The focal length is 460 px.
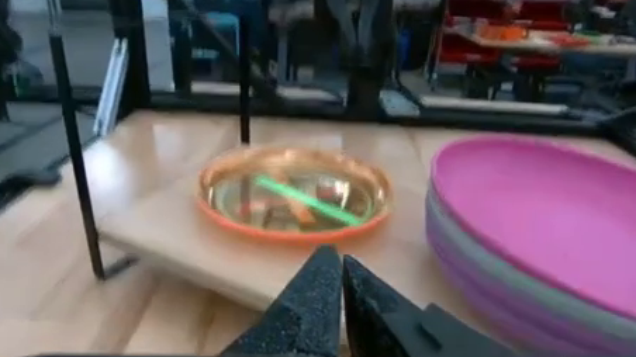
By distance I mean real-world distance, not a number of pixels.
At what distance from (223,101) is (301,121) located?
127 millimetres

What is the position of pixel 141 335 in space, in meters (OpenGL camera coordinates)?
(-0.112, -0.099, -0.283)

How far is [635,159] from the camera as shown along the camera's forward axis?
63.0cm

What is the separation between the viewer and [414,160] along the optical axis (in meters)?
0.58

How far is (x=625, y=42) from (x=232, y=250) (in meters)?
3.13

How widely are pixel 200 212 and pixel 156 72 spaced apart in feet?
1.46

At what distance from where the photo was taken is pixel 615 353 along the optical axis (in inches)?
7.64

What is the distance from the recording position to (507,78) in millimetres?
2666

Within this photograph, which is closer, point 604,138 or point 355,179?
point 355,179

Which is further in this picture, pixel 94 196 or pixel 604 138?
pixel 604 138

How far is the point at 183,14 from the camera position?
647mm

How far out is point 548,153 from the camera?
352 mm

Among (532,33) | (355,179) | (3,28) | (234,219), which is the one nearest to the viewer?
(234,219)

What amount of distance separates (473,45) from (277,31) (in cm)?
291.6

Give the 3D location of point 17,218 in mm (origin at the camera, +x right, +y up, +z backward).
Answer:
(-273, -36, -397)

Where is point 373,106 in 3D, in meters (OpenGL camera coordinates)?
(0.081, 0.108, -0.693)

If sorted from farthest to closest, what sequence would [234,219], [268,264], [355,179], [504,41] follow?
[504,41]
[355,179]
[234,219]
[268,264]

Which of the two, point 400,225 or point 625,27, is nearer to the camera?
point 400,225

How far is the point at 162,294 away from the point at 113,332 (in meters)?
0.04

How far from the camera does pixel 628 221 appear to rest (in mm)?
329

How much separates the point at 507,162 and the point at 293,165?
0.568 ft

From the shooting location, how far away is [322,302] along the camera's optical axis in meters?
0.08

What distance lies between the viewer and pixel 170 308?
1.005 feet
